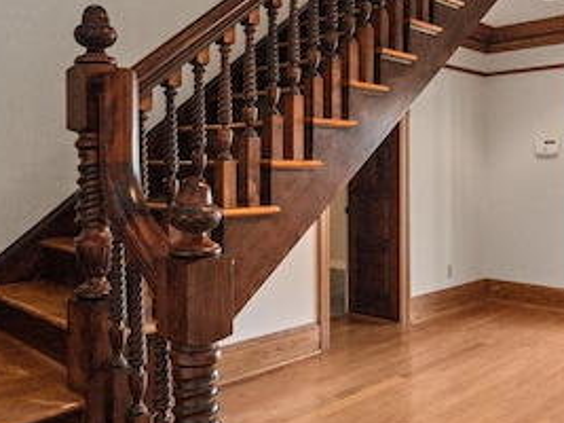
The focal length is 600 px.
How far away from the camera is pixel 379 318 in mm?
5404

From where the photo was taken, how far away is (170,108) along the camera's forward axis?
6.52 feet

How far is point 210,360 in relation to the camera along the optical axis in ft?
4.68

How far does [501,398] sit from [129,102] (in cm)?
294

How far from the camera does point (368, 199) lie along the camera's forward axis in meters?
5.41

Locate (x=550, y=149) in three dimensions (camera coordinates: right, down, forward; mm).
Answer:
(2478, -603, 5788)

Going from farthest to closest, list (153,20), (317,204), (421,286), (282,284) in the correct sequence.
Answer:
1. (421,286)
2. (282,284)
3. (153,20)
4. (317,204)

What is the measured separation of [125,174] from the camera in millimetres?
1632

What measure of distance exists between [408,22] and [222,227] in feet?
4.99

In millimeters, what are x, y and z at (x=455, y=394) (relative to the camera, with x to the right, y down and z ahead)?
(999, 1057, 3695)

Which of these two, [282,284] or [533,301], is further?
[533,301]

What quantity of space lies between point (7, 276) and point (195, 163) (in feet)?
3.97

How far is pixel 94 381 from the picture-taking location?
179 cm

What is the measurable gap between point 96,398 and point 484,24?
17.3 ft

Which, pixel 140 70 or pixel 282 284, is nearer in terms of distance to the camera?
pixel 140 70

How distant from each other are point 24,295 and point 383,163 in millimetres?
3529

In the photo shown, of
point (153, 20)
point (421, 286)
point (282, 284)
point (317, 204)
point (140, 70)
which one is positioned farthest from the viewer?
point (421, 286)

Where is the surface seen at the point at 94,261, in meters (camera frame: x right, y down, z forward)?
(-0.57, 0.14, 1.78)

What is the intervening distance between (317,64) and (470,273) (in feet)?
13.6

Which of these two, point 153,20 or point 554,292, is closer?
point 153,20

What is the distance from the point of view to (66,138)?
2.85 m

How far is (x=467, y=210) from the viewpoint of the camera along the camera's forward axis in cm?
607

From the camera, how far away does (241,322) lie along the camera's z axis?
383 centimetres
